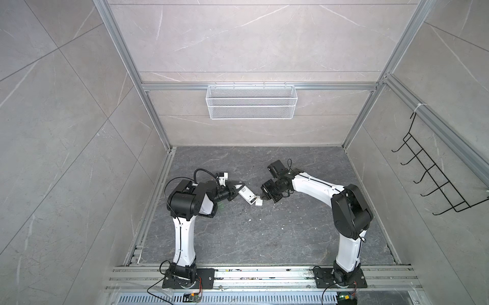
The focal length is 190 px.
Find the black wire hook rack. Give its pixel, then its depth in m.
(424, 159), 0.730 m
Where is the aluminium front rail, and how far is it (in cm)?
(382, 277), 76.6 cm
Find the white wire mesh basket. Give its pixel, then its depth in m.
(220, 105), 0.955 m
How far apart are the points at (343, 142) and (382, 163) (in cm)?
33.1
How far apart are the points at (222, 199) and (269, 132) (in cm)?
52.9
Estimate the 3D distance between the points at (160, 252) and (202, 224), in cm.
20.7
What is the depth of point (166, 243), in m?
0.84
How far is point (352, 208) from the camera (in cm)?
54.8
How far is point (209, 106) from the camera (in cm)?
89.3
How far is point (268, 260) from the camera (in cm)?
79.8
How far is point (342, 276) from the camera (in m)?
0.65
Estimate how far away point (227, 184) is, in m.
0.90
